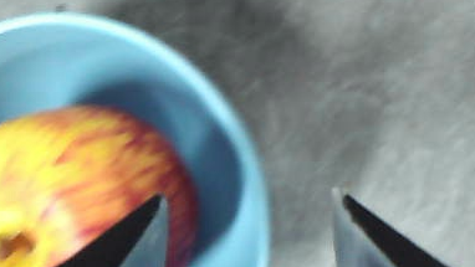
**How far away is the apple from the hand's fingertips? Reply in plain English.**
Distance from the claw tips to the apple is estimated at 2.1 inches.

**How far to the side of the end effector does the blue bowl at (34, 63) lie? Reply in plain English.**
The side-to-side move that centers the gripper on the blue bowl is 2.7 inches to the left.

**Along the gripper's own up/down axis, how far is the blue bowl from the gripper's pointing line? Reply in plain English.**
To bring the jaws onto the blue bowl vertically in the wrist view, the gripper should travel 0.7 inches up.

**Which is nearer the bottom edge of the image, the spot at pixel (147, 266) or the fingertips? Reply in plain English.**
The spot at pixel (147, 266) is closer to the bottom edge than the fingertips.

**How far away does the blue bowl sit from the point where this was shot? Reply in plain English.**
The range from the camera to the blue bowl is 7.0 inches.

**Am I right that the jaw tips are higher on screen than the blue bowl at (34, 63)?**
No.

